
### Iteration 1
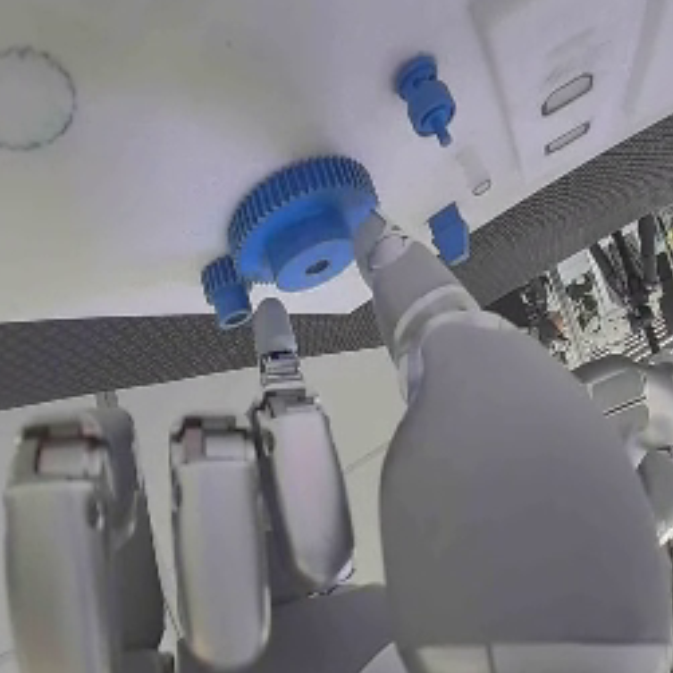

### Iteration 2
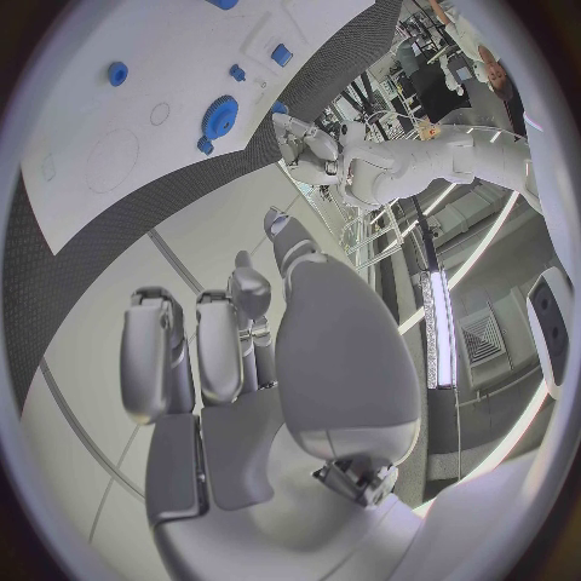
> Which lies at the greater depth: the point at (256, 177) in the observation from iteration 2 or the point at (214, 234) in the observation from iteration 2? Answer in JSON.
{"answer": "point at (256, 177) in the observation from iteration 2"}
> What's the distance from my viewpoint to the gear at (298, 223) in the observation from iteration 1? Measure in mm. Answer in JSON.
{"answer_mm": 131}
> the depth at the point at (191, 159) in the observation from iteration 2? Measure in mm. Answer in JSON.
{"answer_mm": 215}
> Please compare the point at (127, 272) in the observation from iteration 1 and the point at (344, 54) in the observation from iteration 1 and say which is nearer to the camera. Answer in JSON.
{"answer": "point at (344, 54) in the observation from iteration 1"}
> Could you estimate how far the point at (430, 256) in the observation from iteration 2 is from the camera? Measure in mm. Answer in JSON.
{"answer_mm": 535}
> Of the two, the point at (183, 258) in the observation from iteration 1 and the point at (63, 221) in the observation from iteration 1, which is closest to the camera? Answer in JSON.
{"answer": "point at (63, 221) in the observation from iteration 1"}
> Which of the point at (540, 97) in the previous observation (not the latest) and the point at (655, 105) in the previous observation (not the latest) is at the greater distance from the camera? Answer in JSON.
{"answer": "point at (655, 105) in the previous observation (not the latest)"}
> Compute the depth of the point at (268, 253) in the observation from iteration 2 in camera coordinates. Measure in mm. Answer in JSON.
{"answer_mm": 1132}
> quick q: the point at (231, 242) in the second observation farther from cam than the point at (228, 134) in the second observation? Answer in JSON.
{"answer": true}
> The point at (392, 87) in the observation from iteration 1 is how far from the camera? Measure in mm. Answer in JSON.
{"answer_mm": 104}
